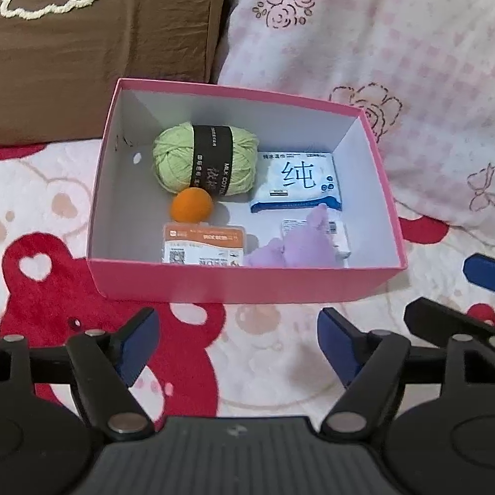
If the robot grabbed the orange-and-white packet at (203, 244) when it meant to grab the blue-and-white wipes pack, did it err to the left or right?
left
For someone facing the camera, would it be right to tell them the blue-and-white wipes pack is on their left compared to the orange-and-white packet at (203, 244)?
yes
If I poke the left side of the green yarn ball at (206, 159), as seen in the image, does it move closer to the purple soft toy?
yes
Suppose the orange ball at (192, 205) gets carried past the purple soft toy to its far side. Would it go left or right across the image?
right
